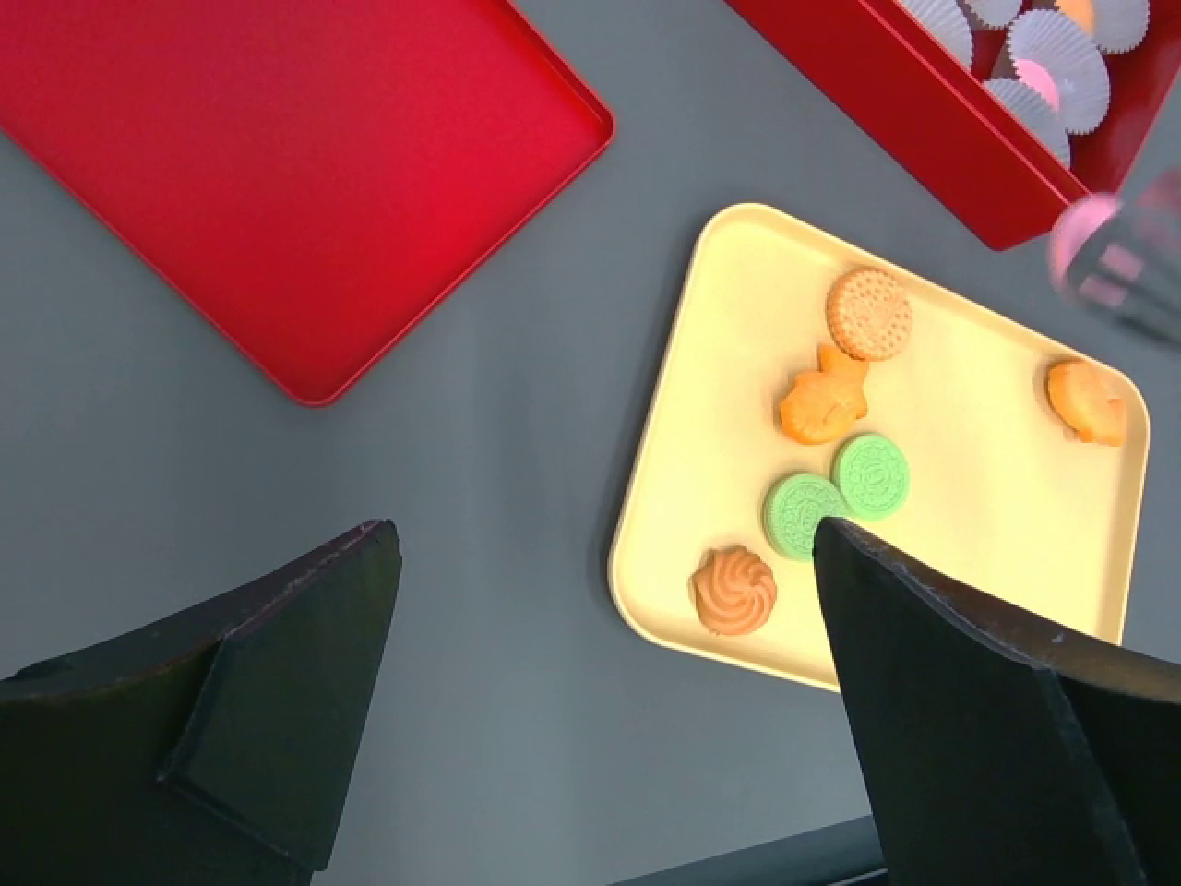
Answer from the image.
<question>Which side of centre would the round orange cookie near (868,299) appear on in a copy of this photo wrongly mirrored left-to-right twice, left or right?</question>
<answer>right</answer>
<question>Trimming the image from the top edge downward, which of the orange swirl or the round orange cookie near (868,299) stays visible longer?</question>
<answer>the orange swirl</answer>
